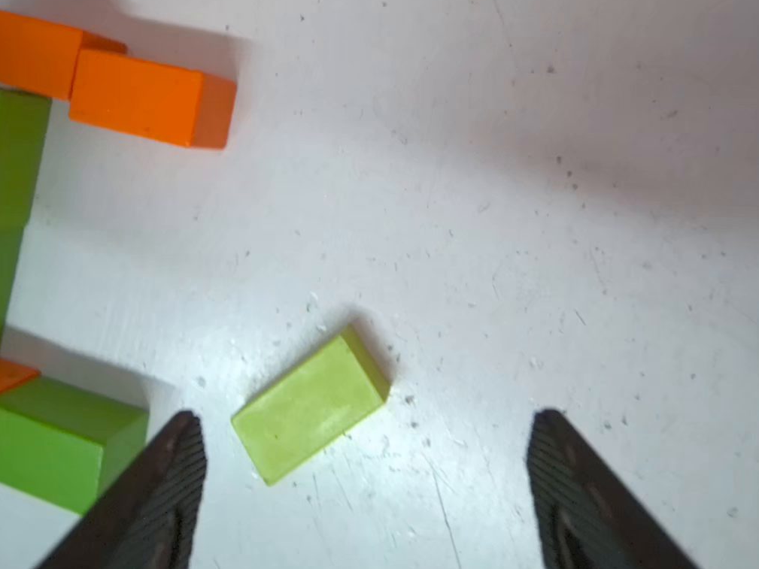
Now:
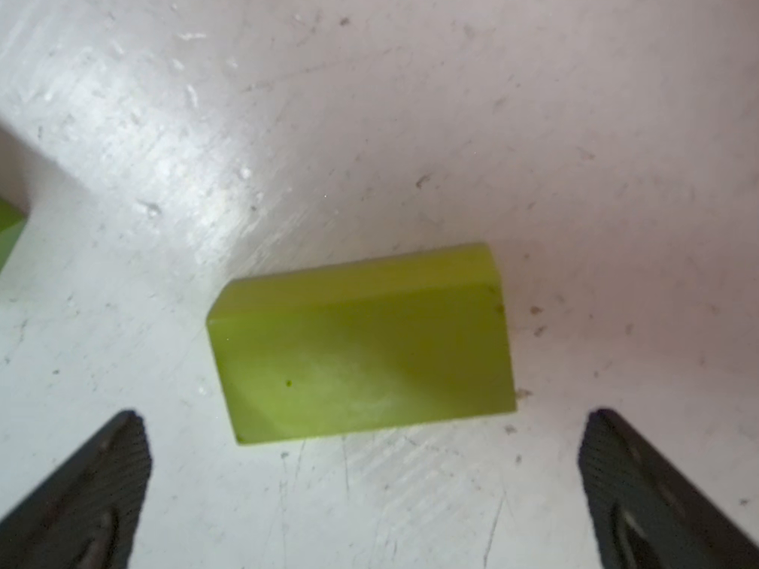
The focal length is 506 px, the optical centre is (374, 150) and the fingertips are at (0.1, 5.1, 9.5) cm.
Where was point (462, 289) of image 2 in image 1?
[337, 346]
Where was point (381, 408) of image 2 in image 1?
[323, 430]
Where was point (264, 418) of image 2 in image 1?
[272, 462]
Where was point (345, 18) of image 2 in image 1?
[247, 251]
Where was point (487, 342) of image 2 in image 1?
[352, 369]
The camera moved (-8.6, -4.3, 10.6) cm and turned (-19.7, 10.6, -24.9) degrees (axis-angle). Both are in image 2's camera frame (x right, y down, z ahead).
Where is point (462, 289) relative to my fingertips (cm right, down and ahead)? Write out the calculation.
Same point in image 1: (337, 346)
Lens distortion: small
Corrected for the turn = (337, 346) rotated by (19.7, -10.6, 24.9) degrees = (206, 119)
Disparity in x = 206 - 462 = -256 px
Pixels from centre = 206 - 374 = -168 px
Depth = (focal length × move right - pixels from centre × move ahead) / disparity = (506 × (-8.6) - (-168) × 10.6) / (-256) = (-4351.6 - (-1780.8)) / (-256) = -2570.8 / (-256) = 10.0 cm
Right of the camera ≈ 1.7 cm
Down from the camera ≈ 2.6 cm
From the fingertips = (right, down, depth) - fingertips = (1.7, 2.6, 10.0) - (0.1, 5.1, 9.5) = (1.6, -2.5, 0.5) cm
Between the fingers? no
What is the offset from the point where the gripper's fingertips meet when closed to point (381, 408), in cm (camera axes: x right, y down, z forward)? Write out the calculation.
Same point in image 1: (323, 430)
Lens distortion: small
Corrected for the turn = (323, 430) rotated by (19.7, -10.6, 24.9) degrees = (166, 183)
Disparity in y = 183 - 408 = -225 px
Pixels from centre = 183 - 150 = 33 px
Depth = (focal length × move down - pixels from centre × move ahead) / disparity = (506 × (-4.3) - 33 × 10.6) / (-225) = (-2175.8 - 349.8) / (-225) = -2525.6 / (-225) = 11.2 cm
Right of the camera ≈ 0.1 cm
Down from the camera ≈ 5.3 cm
From the fingertips = (right, down, depth) - fingertips = (0.1, 5.3, 11.2) - (0.1, 5.1, 9.5) = (0.0, 0.2, 1.7) cm
Between the fingers? maybe
